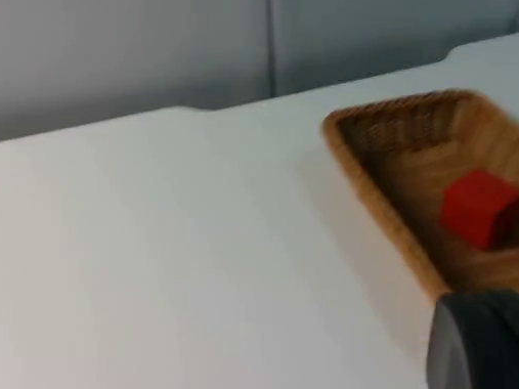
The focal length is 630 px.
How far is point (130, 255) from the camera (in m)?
0.620
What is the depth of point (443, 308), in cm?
11.3
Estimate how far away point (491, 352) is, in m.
0.093
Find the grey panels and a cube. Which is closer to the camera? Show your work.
Grey panels: at (97, 12), depth ≈ 77.4 cm
Cube: at (477, 209), depth ≈ 57.9 cm
Depths: 57.9 < 77.4
Answer: cube
